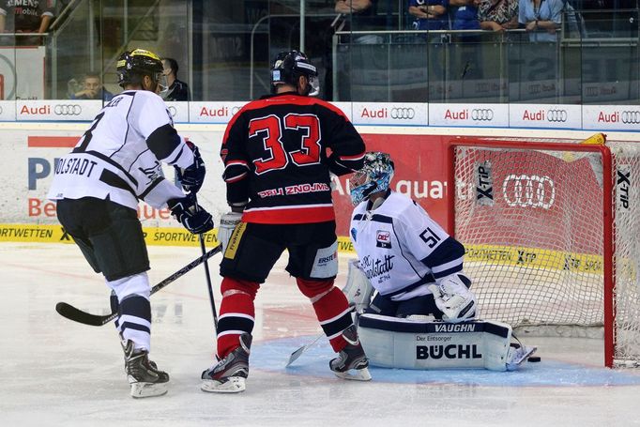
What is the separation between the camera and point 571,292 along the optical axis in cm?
1221

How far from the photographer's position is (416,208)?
9.70 metres

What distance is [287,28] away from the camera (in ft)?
59.0

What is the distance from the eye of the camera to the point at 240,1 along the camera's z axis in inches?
720

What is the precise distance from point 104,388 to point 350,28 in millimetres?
9043

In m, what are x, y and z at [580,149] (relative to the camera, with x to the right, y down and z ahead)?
(0.99, -0.24, 9.84)

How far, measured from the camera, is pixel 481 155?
11.7 metres

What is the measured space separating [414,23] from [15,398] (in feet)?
30.9

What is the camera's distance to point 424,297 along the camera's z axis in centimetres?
985

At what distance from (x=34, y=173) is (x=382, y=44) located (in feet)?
8.49

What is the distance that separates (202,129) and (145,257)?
8931 mm

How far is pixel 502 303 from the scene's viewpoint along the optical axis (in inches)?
478

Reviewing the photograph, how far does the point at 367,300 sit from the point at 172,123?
1665mm

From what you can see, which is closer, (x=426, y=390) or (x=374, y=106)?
(x=426, y=390)

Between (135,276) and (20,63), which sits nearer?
(135,276)

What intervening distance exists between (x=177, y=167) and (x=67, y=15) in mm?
9917

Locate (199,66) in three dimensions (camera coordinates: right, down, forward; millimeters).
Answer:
(-864, -1055, 18516)

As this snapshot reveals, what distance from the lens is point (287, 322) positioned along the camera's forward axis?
476 inches

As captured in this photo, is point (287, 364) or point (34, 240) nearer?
point (287, 364)

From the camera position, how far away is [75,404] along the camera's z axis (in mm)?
8539

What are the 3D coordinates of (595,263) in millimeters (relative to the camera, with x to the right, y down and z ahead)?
(1274, 230, 11961)
